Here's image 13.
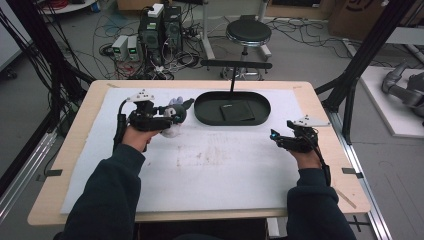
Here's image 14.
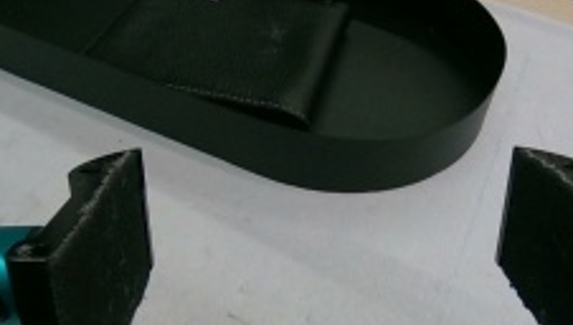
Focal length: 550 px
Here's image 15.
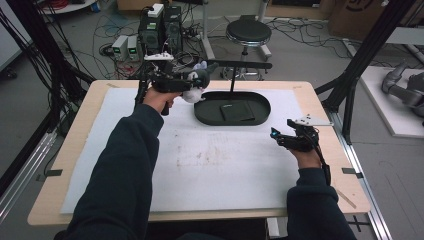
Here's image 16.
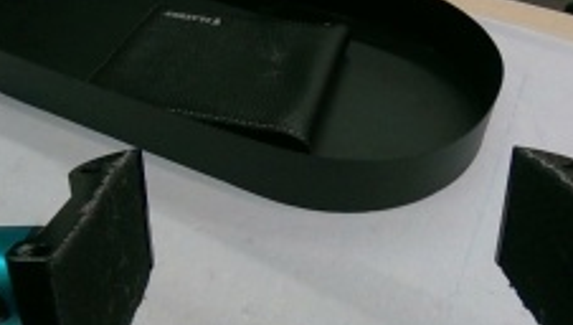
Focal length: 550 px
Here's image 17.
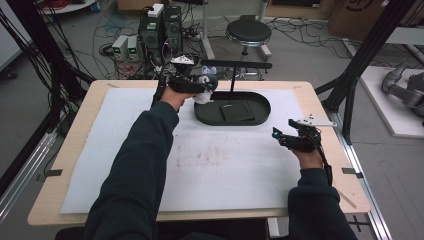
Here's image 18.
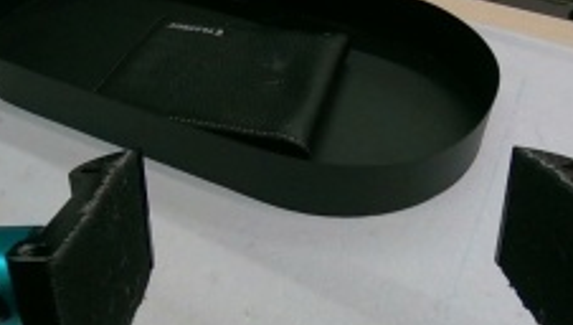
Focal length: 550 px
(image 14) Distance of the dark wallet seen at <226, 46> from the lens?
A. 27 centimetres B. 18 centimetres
A

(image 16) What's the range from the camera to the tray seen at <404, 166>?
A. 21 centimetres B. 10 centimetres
A

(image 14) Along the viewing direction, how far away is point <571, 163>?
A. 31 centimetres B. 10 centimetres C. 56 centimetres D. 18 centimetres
B

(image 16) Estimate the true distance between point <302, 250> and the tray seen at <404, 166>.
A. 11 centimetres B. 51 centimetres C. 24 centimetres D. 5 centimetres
D

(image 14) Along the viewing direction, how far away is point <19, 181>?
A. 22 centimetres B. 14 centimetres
A

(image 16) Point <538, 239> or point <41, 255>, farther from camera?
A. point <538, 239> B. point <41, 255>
A

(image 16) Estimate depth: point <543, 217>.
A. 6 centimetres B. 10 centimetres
B

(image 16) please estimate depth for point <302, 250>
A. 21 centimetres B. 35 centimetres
A

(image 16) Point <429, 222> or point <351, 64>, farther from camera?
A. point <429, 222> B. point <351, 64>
B

